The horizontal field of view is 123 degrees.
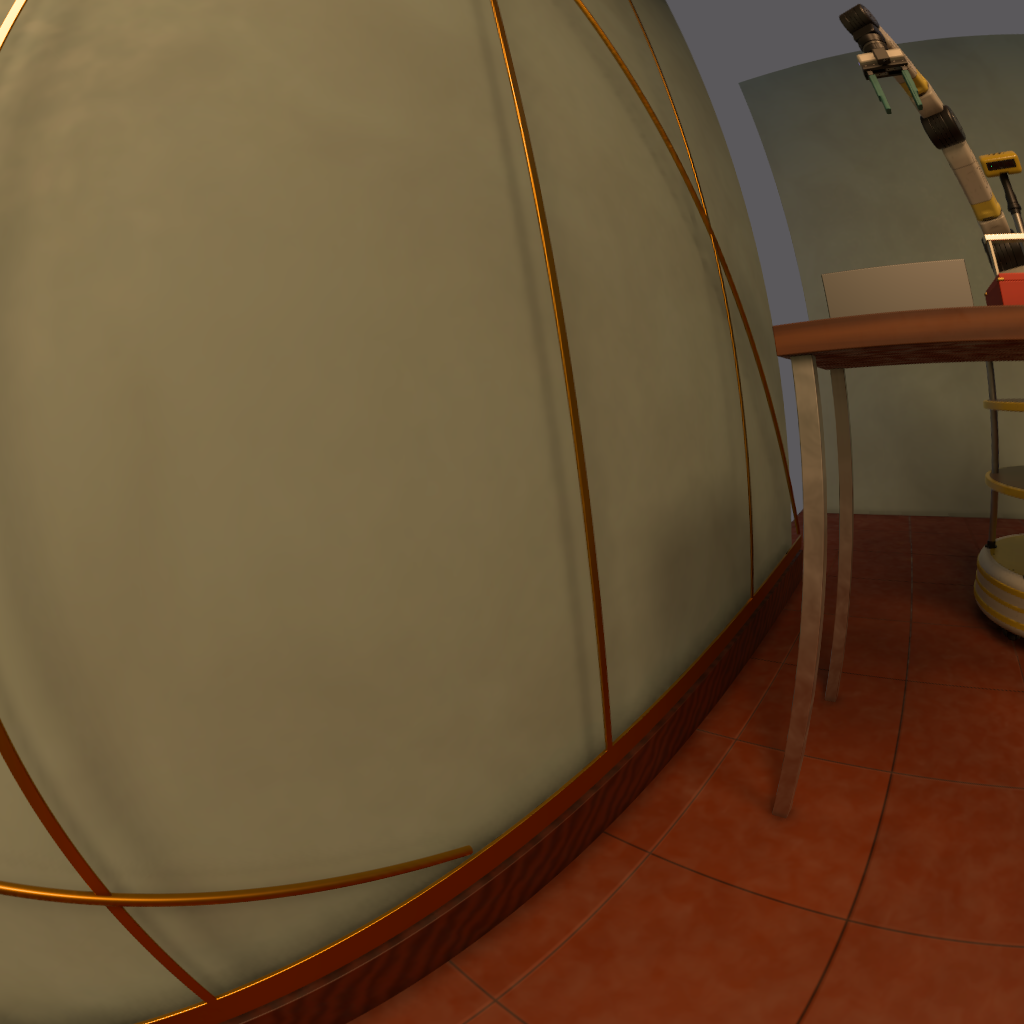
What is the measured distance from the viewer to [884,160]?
1.564 meters

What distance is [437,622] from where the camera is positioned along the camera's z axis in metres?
0.539

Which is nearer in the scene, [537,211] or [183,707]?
[183,707]

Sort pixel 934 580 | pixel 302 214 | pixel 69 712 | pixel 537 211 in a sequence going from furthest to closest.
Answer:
pixel 934 580 > pixel 537 211 > pixel 302 214 > pixel 69 712

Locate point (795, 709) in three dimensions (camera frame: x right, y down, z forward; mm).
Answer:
(433, 302, 594)

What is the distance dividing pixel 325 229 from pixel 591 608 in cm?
64.7

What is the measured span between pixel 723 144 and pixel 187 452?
81.85 inches

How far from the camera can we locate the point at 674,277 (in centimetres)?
94.9

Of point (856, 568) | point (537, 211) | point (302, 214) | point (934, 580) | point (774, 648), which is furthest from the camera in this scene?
point (856, 568)

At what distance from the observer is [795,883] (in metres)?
0.482

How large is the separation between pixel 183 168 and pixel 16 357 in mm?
240

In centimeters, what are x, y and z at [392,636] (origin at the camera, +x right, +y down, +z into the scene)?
(-13.1, 13.6, 49.8)

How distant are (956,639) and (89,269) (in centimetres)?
187.8

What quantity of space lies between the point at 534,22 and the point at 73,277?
1016 mm

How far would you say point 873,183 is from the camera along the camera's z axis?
167.4 cm

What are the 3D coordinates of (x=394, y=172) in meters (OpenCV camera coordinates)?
(-0.144, -0.416, 0.467)

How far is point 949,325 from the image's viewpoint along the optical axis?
341 mm

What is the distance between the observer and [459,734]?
56.3 cm

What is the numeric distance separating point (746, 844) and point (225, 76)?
1301mm

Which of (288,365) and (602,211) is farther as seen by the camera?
(602,211)

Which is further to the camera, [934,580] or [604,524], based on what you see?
[934,580]

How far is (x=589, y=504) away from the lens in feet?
2.108

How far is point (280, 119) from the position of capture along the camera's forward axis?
35.8 centimetres
